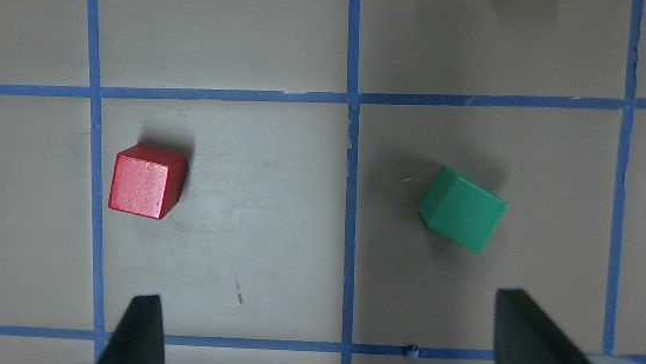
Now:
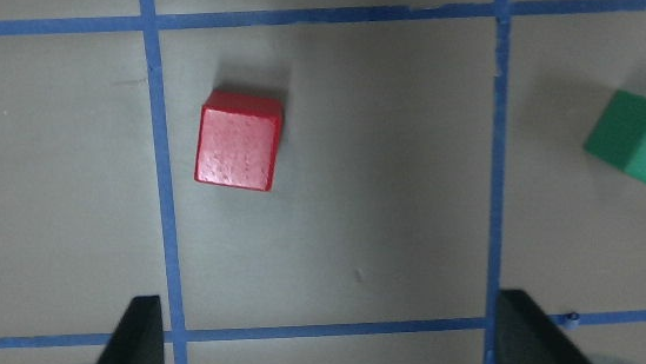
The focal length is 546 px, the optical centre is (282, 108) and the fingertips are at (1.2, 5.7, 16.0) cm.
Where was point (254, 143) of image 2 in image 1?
[152, 183]
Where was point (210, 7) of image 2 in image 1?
[138, 84]
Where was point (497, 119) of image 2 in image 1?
[349, 181]
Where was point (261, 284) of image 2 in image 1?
[163, 297]
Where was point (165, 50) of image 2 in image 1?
[105, 112]
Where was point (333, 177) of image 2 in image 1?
[222, 216]
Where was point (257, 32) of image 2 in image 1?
[172, 104]
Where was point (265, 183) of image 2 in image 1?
[158, 213]
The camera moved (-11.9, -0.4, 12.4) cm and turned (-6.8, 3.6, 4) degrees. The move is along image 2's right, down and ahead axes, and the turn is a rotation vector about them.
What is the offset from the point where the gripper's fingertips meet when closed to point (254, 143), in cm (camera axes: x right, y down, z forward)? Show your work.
Match in image 1: (152, 183)
Lens distortion: small
Corrected for the turn = (152, 183) rotated by (6.8, -3.6, -4) degrees = (120, 129)
Disparity in x = 120 − 254 = -134 px
Pixels from centre = 120 − 282 = -162 px
Depth = (focal length × move right − pixels from centre × move ahead) ÷ disparity = (546 × (-11.9) − (-162) × 12.4) ÷ (-134) = (-6497.4 − (-2008.8)) ÷ (-134) = -4488.6 ÷ (-134) = 33.5 cm
Right of the camera = (x − centre x) × depth ÷ focal length = (254 − 282) × 33.5 ÷ 546 = -1.7 cm
Down from the camera = (y − centre y) × depth ÷ focal length = (143 − 108) × 33.5 ÷ 546 = 2.1 cm
Offset = (right, down, depth) − fingertips = (-1.7, 2.1, 33.5) − (1.2, 5.7, 16.0) = (-2.9, -3.6, 17.5) cm
Would closing now pinch that exact spot? no
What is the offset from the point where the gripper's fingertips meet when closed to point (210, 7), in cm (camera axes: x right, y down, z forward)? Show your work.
Match in image 1: (138, 84)
Lens distortion: small
Corrected for the turn = (138, 84) rotated by (6.8, -3.6, -4) degrees = (95, 29)
Disparity in x = 95 − 210 = -115 px
Pixels from centre = 95 − 282 = -187 px
Depth = (focal length × move right − pixels from centre × move ahead) ÷ disparity = (546 × (-11.9) − (-187) × 12.4) ÷ (-115) = (-6497.4 − (-2318.8)) ÷ (-115) = -4178.6 ÷ (-115) = 36.3 cm
Right of the camera = (x − centre x) × depth ÷ focal length = (210 − 282) × 36.3 ÷ 546 = -4.8 cm
Down from the camera = (y − centre y) × depth ÷ focal length = (7 − 108) × 36.3 ÷ 546 = -6.7 cm
Offset = (right, down, depth) − fingertips = (-4.8, -6.7, 36.3) − (1.2, 5.7, 16.0) = (-6.0, -12.4, 20.3) cm
Would closing now pinch that exact spot? no
